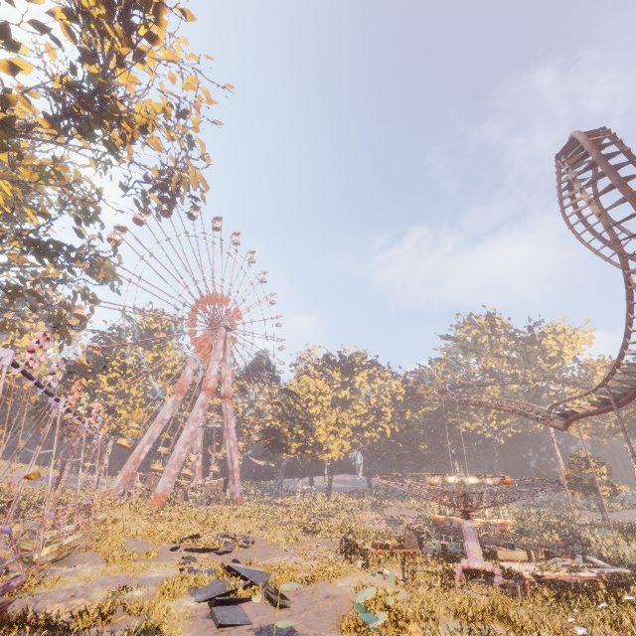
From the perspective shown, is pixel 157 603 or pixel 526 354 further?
pixel 526 354

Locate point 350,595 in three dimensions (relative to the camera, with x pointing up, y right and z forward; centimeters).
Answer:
(-961, 112, 1100)

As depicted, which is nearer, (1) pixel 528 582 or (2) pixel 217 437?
(1) pixel 528 582

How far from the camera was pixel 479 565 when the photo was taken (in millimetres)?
13117

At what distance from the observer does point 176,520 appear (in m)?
27.3

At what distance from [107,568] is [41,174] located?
873 inches

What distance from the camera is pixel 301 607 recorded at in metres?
10.4

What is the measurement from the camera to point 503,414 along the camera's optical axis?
64.9 metres

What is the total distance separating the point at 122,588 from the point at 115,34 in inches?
882

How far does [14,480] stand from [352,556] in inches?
2182

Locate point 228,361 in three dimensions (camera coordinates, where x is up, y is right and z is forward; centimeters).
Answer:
(-718, -1494, 5284)

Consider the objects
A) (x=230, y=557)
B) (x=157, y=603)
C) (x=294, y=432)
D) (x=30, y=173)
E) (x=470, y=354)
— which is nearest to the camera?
(x=157, y=603)

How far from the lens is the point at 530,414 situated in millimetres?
31016

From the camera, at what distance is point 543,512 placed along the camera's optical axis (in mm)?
44500

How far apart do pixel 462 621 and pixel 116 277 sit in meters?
24.4

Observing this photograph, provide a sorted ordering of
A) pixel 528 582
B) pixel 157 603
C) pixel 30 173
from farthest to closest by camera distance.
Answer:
1. pixel 30 173
2. pixel 528 582
3. pixel 157 603

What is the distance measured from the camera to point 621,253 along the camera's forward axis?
14656 millimetres

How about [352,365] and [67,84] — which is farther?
[352,365]

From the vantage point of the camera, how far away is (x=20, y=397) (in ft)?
224

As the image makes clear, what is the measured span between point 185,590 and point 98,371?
49.2m

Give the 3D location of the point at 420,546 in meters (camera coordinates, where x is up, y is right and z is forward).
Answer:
(-13.95, 6.29, 19.45)

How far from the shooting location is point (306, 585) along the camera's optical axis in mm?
11750

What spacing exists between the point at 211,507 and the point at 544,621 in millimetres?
42283
